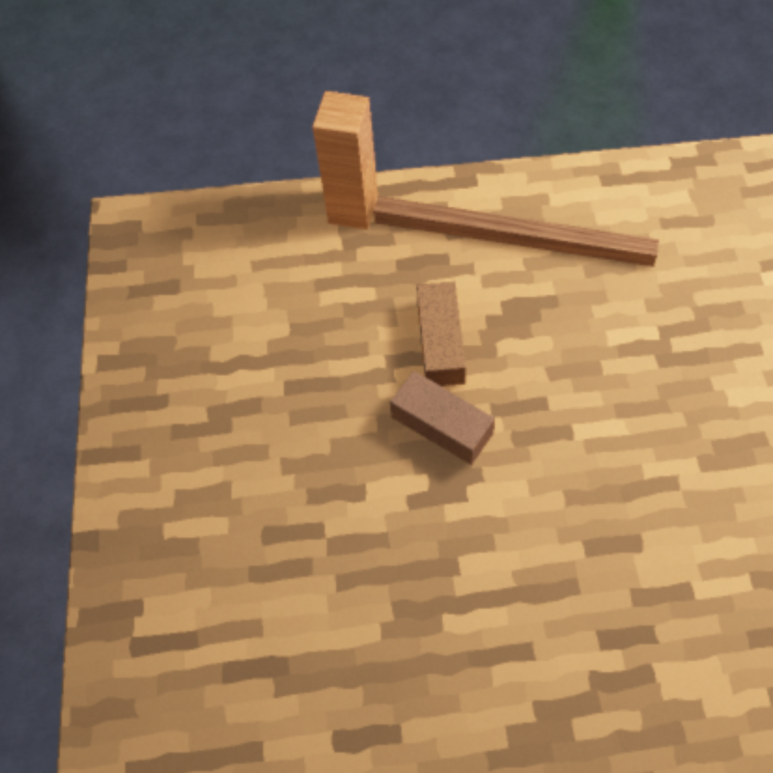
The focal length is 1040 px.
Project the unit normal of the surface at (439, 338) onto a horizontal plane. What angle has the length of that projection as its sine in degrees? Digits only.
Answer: 0
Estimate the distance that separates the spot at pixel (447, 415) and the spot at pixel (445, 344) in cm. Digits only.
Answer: 7
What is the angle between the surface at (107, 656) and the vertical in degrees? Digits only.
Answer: 90
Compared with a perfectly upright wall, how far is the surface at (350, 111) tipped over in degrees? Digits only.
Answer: 90
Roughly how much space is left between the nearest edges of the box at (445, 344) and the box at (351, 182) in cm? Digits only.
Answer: 10
